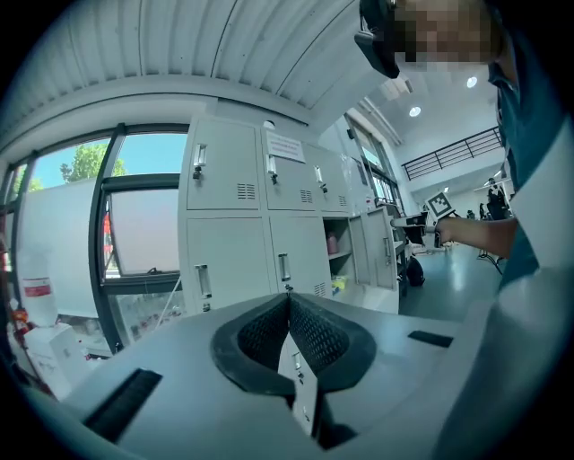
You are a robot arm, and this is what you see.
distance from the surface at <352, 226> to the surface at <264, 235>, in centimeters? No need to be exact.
59 cm.
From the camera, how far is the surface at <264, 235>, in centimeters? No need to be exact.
51 cm.
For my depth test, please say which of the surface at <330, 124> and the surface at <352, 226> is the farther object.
The surface at <330, 124>.
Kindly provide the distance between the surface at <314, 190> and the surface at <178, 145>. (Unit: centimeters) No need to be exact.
145 cm.
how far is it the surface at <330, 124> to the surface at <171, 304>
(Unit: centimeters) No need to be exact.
252 cm.
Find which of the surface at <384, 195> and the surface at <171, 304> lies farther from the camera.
The surface at <384, 195>.
